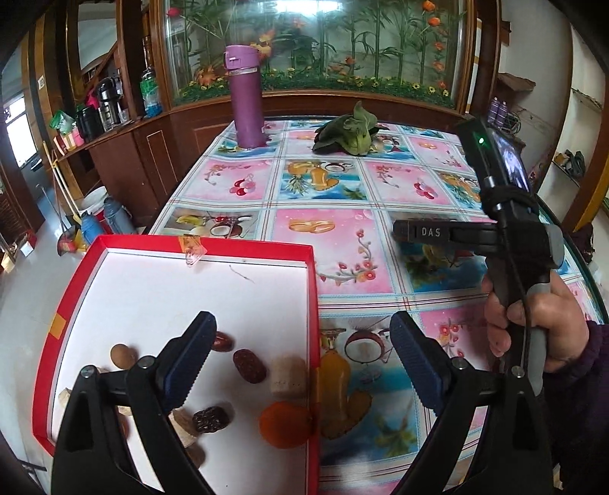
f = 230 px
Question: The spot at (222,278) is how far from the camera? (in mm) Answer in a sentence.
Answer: As far as I can tell, the spot at (222,278) is 216 millimetres from the camera.

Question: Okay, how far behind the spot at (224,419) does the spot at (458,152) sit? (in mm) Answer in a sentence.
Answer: Relative to the spot at (224,419), the spot at (458,152) is further back by 338 millimetres.

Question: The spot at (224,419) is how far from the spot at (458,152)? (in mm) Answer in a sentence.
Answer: Measured point to point, the spot at (458,152) and the spot at (224,419) are 670 millimetres apart.

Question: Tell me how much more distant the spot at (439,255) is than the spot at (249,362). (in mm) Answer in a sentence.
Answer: With the spot at (249,362) set to zero depth, the spot at (439,255) sits at 95 millimetres.

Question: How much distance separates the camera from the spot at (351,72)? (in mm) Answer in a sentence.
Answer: The spot at (351,72) sits 994 millimetres from the camera.

